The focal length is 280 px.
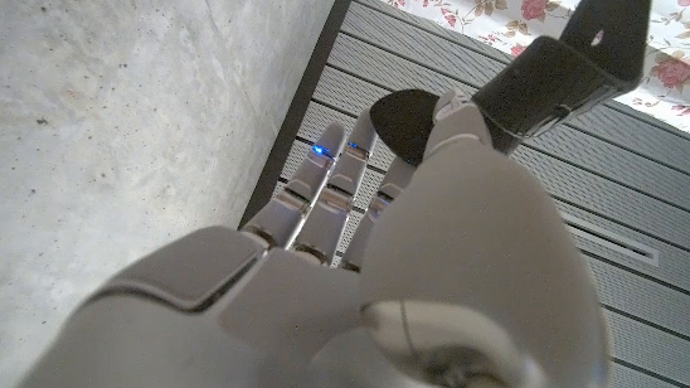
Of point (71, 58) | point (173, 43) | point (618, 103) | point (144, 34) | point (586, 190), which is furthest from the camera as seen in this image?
point (618, 103)

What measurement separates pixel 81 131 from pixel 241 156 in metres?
0.563

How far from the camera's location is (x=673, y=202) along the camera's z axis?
1.400 metres

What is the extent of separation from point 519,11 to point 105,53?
75.3 cm

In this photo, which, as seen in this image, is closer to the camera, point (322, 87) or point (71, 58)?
point (71, 58)

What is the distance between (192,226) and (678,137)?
2481 millimetres

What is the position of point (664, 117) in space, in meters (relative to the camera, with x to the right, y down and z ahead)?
(0.746, -0.164, 0.611)

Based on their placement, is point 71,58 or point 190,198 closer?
point 71,58

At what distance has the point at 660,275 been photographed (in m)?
1.294

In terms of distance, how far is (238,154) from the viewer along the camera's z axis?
100.8cm

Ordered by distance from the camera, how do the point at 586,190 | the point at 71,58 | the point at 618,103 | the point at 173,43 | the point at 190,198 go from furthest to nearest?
1. the point at 618,103
2. the point at 586,190
3. the point at 190,198
4. the point at 173,43
5. the point at 71,58

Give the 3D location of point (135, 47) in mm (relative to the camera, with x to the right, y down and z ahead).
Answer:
(-354, -230, 515)

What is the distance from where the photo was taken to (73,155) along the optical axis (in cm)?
46.9

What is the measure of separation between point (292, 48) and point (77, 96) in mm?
864

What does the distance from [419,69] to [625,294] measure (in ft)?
4.778

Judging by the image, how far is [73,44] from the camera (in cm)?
42.4

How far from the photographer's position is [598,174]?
1.414 meters

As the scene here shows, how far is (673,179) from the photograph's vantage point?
1.433 metres

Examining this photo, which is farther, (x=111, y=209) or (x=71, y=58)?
(x=111, y=209)

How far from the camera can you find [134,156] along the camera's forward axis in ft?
1.913

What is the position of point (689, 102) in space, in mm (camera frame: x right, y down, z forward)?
(733, -179, 554)

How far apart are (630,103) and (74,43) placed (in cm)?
106.8

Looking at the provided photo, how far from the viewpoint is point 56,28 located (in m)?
0.400
